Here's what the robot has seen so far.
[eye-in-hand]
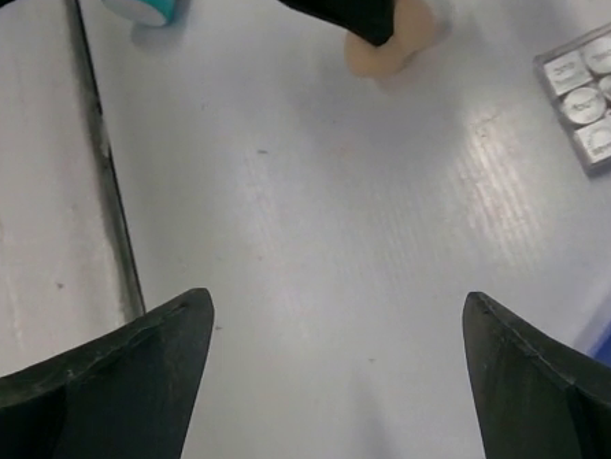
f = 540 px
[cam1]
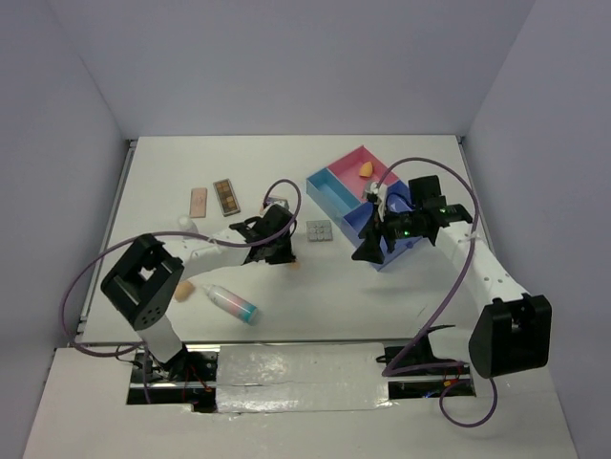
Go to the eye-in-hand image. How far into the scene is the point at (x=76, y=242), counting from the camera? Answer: It's about 38.5cm away.
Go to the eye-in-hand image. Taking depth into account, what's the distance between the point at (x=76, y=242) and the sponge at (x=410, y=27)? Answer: approx 26.3cm
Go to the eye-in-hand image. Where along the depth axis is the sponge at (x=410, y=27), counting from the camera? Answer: Around 28.9cm.
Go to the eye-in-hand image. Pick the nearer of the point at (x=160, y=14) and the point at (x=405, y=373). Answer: Should be the point at (x=405, y=373).
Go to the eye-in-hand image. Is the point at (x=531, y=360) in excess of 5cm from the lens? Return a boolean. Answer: True
